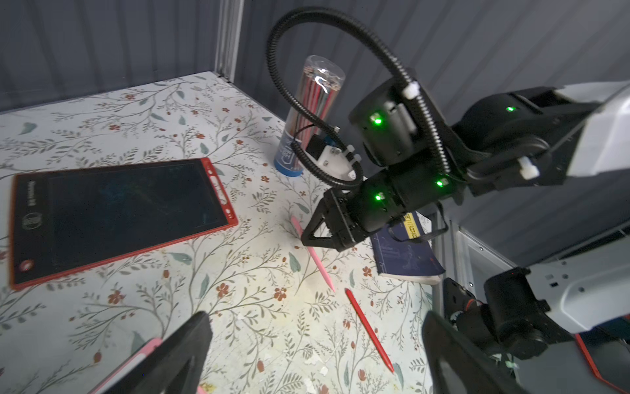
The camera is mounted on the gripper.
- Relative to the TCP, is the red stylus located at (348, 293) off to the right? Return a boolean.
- True
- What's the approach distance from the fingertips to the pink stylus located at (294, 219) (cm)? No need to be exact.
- Approx. 28 centimeters.
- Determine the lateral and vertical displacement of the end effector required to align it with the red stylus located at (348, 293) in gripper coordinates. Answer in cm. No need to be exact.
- 5 centimeters to the right; 19 centimeters down.
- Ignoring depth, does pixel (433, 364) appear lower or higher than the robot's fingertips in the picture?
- Lower.
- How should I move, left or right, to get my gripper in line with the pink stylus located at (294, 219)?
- Left.
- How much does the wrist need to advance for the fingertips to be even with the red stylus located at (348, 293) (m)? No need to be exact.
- Approx. 0.18 meters.
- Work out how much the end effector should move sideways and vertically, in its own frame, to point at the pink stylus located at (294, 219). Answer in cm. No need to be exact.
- 4 centimeters to the left; 13 centimeters down.
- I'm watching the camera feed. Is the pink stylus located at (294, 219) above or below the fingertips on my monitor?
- Above.
